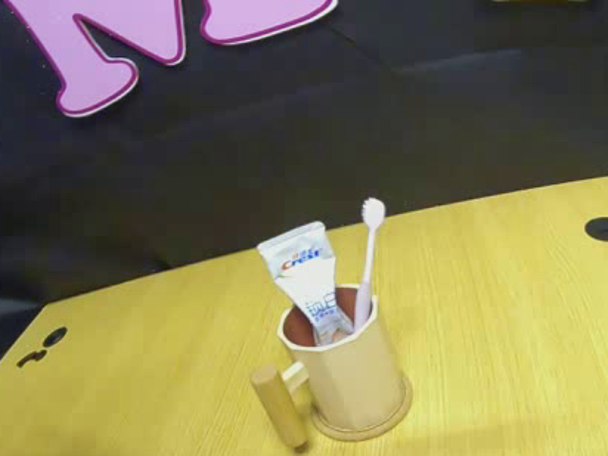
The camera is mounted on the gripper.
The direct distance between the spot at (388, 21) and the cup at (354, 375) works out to 43.0cm.
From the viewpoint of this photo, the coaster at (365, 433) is 34.4cm away.
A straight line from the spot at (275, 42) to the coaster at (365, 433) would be 46.7cm long.
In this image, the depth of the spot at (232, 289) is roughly 64.8cm.
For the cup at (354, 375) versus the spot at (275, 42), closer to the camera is the cup at (354, 375).
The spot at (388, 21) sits 49.5cm from the camera.
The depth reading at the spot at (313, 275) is 34.5cm.
